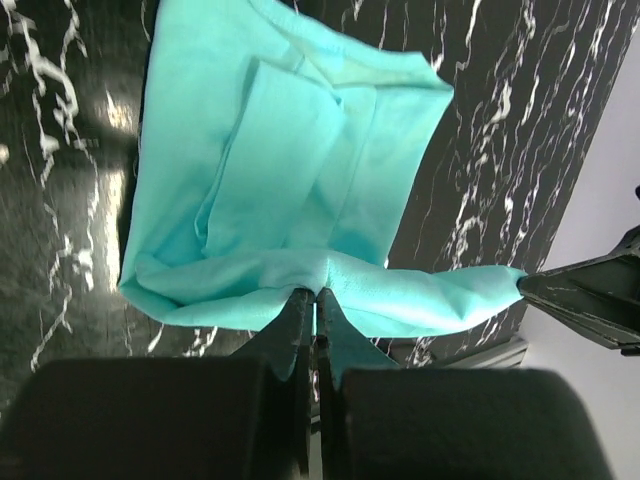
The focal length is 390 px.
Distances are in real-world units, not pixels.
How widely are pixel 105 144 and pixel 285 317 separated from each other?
183 mm

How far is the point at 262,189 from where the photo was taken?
0.274m

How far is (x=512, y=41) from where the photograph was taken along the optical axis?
0.396 meters

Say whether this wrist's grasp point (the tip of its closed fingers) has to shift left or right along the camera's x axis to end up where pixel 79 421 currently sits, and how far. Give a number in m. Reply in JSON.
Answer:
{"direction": "left", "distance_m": 0.017}

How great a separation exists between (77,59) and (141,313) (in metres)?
0.163

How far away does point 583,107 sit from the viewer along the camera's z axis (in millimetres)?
533

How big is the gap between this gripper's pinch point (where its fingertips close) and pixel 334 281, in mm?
19

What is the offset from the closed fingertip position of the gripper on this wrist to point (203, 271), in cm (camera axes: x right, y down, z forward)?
(-6.3, -0.4, 6.4)

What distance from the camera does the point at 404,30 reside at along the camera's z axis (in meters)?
0.314

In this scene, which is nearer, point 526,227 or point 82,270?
point 82,270

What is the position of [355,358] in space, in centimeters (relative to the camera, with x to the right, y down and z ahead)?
(0.7, 2.3, 7.9)

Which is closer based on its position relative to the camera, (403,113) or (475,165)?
(403,113)

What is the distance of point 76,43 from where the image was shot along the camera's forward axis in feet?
0.655

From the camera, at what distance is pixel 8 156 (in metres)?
0.200

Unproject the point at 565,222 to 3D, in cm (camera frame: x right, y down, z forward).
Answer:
(41.2, -3.6, 65.2)

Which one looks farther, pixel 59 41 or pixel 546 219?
pixel 546 219

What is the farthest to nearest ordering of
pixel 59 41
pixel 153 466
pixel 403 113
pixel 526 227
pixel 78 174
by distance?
pixel 526 227 > pixel 403 113 > pixel 78 174 > pixel 59 41 > pixel 153 466

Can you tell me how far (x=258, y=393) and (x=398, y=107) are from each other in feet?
1.033

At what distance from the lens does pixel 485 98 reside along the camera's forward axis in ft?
1.326

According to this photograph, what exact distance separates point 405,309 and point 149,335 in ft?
0.639

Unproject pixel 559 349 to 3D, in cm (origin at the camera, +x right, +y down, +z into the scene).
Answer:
(42.7, 19.0, 69.2)

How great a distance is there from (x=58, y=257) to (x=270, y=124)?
0.155 m

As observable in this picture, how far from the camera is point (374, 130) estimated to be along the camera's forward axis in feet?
1.036

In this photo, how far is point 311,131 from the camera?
0.279 meters

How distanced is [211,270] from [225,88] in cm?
11.7

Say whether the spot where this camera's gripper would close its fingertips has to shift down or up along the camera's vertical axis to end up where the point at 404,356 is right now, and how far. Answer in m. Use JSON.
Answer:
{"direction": "down", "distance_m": 0.126}

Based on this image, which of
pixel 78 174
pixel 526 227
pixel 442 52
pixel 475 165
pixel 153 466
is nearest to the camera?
pixel 153 466
